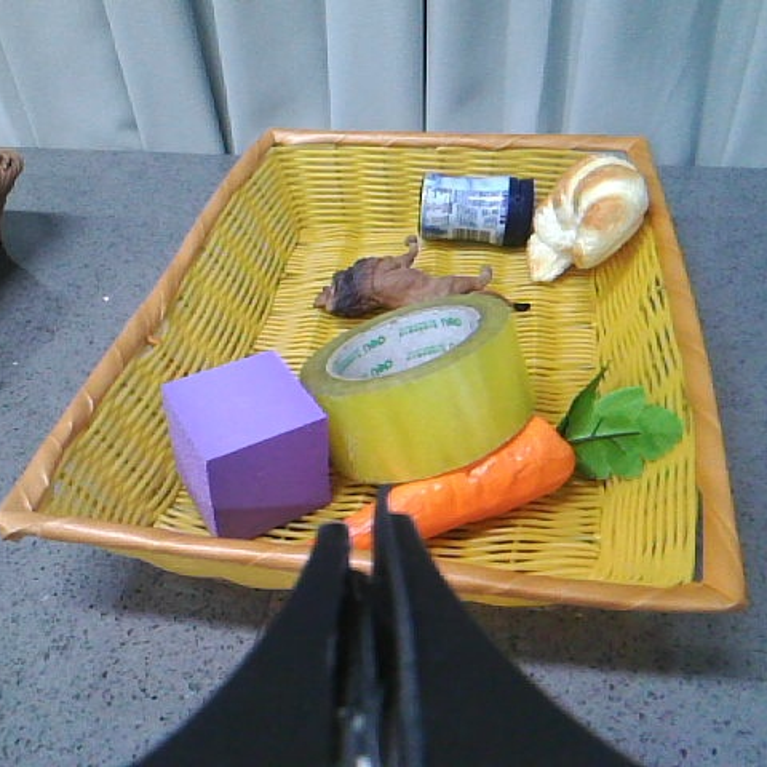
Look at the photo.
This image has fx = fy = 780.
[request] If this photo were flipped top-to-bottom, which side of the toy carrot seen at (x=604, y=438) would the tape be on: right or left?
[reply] Left.
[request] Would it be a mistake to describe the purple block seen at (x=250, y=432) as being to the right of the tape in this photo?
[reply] Yes.
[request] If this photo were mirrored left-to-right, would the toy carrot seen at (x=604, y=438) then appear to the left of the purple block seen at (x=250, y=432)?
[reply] Yes.
